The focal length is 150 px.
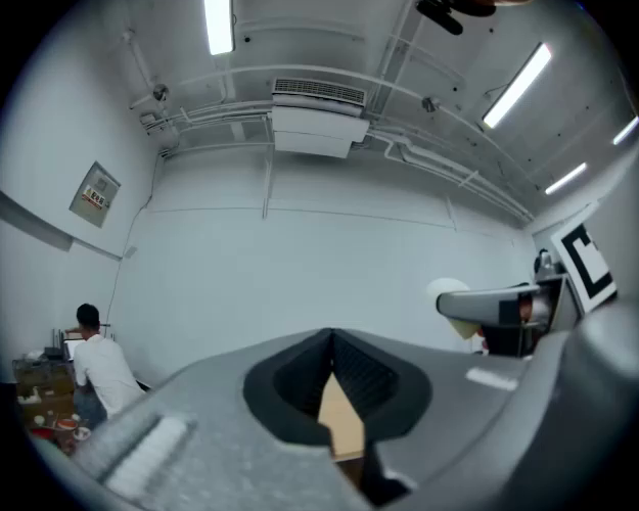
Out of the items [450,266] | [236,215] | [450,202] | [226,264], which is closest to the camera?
[226,264]

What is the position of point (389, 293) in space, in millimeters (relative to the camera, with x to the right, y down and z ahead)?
(668, 371, 1386)

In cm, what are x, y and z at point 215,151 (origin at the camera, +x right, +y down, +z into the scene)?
(-133.3, -131.8, 153.1)

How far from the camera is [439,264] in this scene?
5.187 feet

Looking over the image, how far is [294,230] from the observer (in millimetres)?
1428

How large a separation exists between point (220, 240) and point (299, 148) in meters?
1.229

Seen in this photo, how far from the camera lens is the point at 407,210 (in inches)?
68.01

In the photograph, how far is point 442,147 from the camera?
1477 millimetres

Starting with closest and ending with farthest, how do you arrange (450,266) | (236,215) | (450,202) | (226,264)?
(226,264) < (236,215) < (450,266) < (450,202)

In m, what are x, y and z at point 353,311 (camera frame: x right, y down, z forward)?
(0.295, 0.492, 1.295)

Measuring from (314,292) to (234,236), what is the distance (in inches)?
35.12

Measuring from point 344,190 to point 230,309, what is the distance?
5.393 ft

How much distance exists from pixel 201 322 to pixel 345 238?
4.929ft

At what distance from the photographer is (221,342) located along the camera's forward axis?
1058 millimetres

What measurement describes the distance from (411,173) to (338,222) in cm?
158.2

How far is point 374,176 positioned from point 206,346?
258.3 cm

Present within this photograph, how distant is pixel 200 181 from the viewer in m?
1.429

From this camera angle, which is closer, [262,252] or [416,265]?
[262,252]

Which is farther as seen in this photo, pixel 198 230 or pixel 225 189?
pixel 225 189

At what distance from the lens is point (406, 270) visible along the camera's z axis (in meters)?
1.486

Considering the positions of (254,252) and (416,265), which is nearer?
(254,252)

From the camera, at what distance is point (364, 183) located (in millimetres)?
1742

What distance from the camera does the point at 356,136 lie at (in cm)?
129.1
